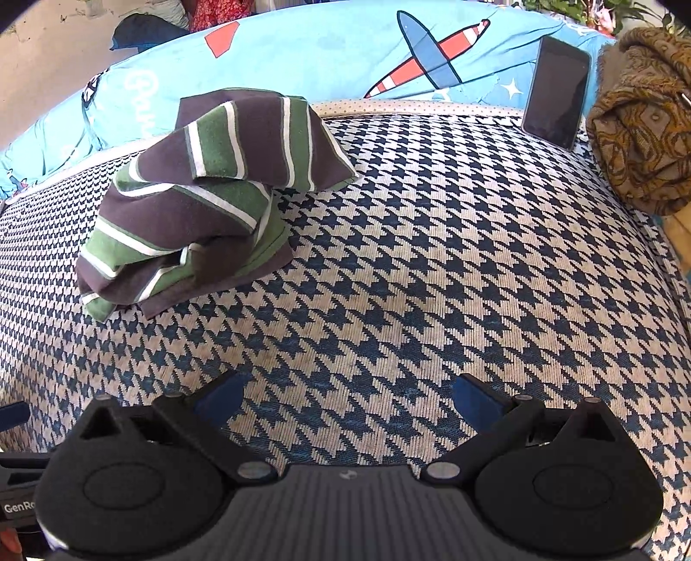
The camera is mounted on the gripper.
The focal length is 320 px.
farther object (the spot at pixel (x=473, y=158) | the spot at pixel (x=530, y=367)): the spot at pixel (x=473, y=158)
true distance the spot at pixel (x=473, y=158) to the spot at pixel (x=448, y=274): 16.2 cm
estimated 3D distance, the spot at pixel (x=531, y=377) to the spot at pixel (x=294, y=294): 16.5 cm
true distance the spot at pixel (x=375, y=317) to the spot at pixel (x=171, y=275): 14.5 cm
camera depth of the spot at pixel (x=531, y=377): 16.2 cm
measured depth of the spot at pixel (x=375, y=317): 20.3 cm
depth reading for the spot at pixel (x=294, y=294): 22.4 cm
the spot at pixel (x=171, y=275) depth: 20.5 cm
